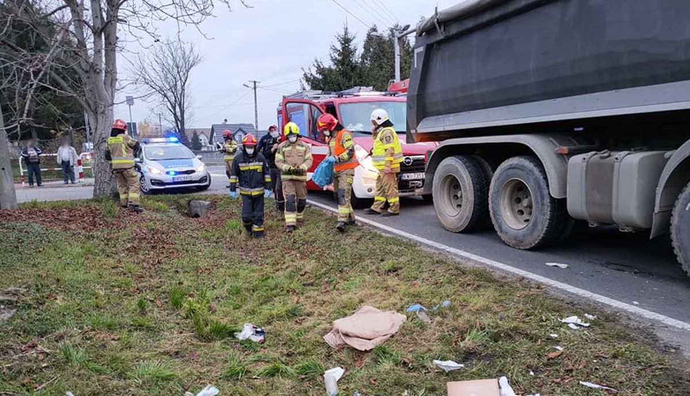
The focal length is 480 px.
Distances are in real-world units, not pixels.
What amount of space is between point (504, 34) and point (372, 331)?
3.68m

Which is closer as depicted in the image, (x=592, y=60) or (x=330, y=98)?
(x=592, y=60)

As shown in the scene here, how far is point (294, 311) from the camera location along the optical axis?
4027mm

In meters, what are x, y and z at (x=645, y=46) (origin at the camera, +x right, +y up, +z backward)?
(2.46, 1.24, -3.88)

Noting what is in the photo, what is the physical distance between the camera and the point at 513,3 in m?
5.03

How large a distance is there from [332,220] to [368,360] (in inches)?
179

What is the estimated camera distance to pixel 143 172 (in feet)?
43.1

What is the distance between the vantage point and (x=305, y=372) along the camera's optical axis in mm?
3016

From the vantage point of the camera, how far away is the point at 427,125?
662 cm

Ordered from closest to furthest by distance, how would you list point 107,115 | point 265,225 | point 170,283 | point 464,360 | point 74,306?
point 464,360, point 74,306, point 170,283, point 265,225, point 107,115

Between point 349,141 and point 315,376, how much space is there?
14.9 feet

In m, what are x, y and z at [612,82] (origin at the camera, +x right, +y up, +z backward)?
(2.36, 1.02, -4.19)

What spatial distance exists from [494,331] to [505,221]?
2.64m

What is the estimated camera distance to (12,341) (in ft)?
10.7

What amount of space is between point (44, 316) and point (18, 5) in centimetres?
639

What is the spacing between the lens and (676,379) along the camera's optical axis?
2.49m

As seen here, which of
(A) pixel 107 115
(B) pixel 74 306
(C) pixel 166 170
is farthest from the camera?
(C) pixel 166 170

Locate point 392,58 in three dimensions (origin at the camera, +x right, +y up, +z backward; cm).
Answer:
(288, 853, -2898)

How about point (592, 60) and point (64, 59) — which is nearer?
point (592, 60)

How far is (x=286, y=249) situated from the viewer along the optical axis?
6.46 m

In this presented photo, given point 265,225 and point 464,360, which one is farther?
point 265,225

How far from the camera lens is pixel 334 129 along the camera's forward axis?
7.48 metres

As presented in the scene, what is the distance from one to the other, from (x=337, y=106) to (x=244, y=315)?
5.96 meters
